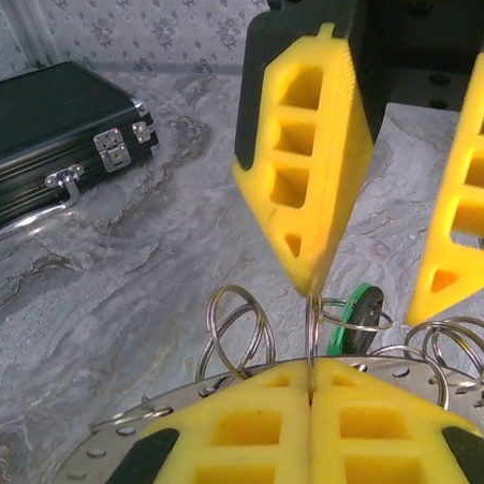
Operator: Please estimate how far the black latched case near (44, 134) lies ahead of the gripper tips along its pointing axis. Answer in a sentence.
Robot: The black latched case near (44, 134) is 314 millimeters ahead.
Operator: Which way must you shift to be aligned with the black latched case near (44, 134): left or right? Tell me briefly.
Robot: Left, that's it.
